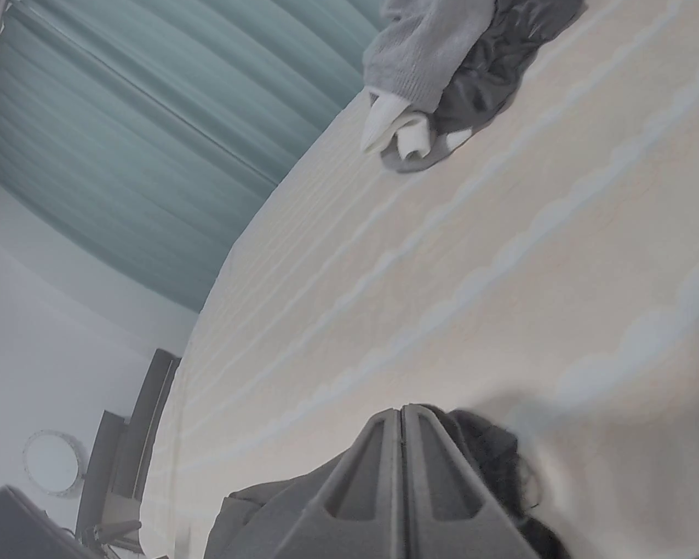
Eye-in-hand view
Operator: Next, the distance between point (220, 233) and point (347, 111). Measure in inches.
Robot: 53.8 in
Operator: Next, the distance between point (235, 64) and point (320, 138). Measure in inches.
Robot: 27.3 in
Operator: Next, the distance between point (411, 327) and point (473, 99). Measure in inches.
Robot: 7.5 in
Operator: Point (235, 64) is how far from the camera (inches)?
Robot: 46.0 in
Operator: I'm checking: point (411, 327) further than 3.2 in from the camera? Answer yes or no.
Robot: yes
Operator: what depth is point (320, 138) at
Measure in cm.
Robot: 106.7 cm
